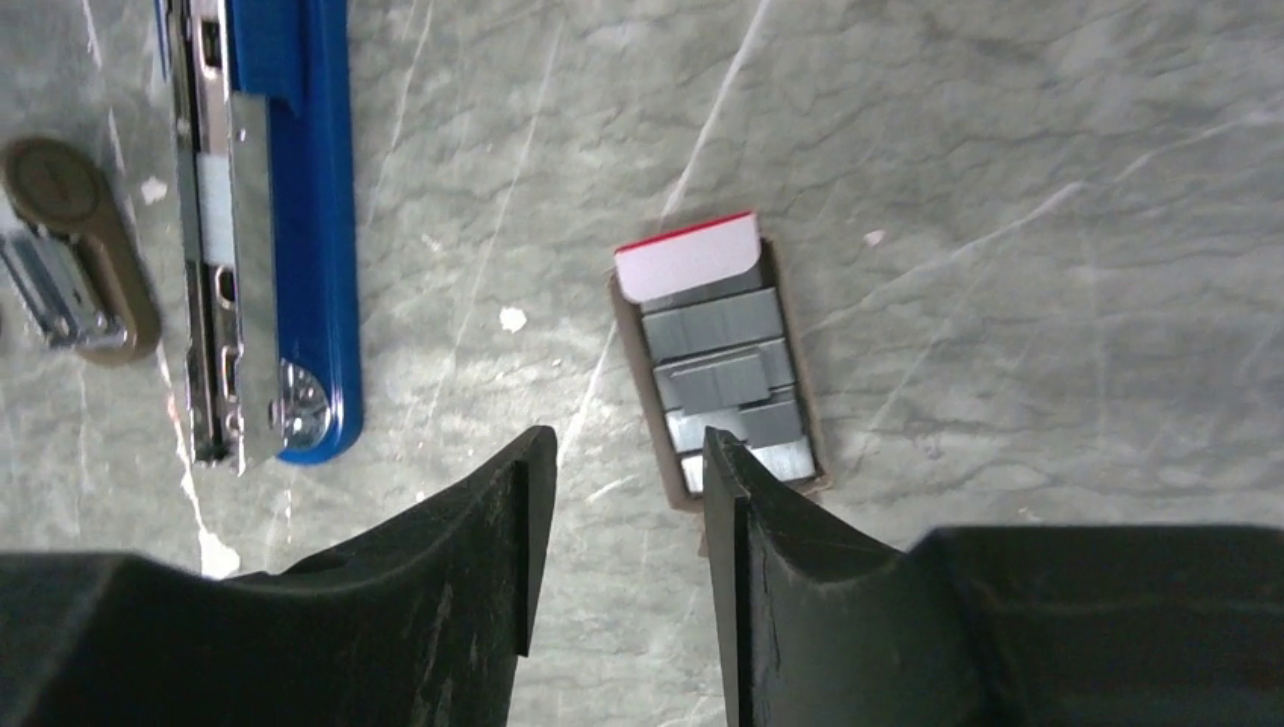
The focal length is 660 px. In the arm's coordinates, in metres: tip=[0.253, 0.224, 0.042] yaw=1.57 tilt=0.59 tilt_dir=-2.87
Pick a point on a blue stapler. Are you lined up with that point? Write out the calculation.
Blue stapler: pixel (256, 52)
Spot straight below the gripper: (654, 395)
Offset right in the picture: about -0.088 m
Offset up in the picture: about 0.086 m
Picture right, in the arm's axes = (cos(yaw), sin(yaw)) = (cos(1.57), sin(1.57)) = (0.001, 1.000)
Picture up, in the arm's axes = (-sin(yaw), cos(yaw)) = (-1.000, 0.001)
Move = offset right * picture right + offset up * picture up = -0.088 * (0.001, 1.000) + 0.086 * (-1.000, 0.001) = (-0.086, -0.088) m
Goal = tip + move = (0.253, 0.224) + (-0.086, -0.088) = (0.167, 0.136) m
Distance to move = sqrt((-0.086)^2 + (-0.088)^2) = 0.123 m
Lined up (within 0.02 m)? 0.123 >= 0.02, so no
